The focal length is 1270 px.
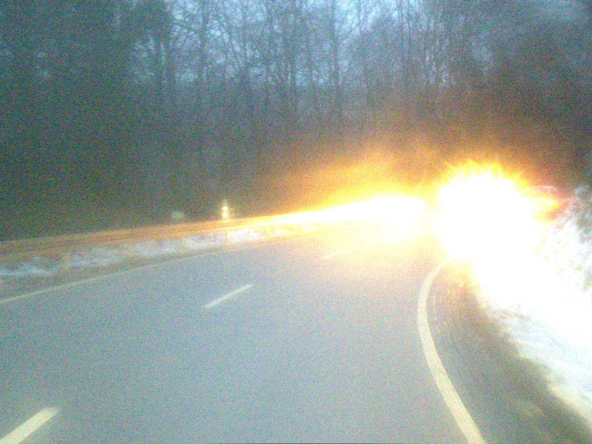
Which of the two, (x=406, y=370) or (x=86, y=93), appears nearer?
(x=406, y=370)

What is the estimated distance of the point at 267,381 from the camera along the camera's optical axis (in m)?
10.4

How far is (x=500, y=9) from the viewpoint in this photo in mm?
36517

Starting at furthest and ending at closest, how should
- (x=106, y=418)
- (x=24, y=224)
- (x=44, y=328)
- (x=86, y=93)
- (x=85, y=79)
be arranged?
(x=86, y=93) > (x=85, y=79) > (x=24, y=224) > (x=44, y=328) > (x=106, y=418)

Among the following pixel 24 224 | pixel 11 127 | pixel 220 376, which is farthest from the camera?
pixel 11 127

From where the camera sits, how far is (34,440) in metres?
7.90

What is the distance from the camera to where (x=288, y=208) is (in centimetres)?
5049

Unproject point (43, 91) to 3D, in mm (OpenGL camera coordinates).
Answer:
(-7227, 3703, -36337)

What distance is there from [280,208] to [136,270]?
2700cm

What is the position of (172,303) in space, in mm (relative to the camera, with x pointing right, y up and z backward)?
(-1694, -1116, -17379)

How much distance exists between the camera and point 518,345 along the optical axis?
474 inches

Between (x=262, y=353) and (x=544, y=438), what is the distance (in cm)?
451

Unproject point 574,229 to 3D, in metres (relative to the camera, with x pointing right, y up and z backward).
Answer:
(5.94, -0.16, -27.01)

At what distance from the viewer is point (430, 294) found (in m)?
19.3

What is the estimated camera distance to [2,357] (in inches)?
453

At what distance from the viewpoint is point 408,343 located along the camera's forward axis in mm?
12843

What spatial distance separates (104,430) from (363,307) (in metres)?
9.55

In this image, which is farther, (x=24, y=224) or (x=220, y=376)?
(x=24, y=224)

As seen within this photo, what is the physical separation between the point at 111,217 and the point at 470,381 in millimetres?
25265

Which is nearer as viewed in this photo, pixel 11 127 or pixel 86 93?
pixel 11 127

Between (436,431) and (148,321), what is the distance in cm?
727

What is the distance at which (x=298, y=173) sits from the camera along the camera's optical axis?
57.0 m

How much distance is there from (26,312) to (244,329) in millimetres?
3224
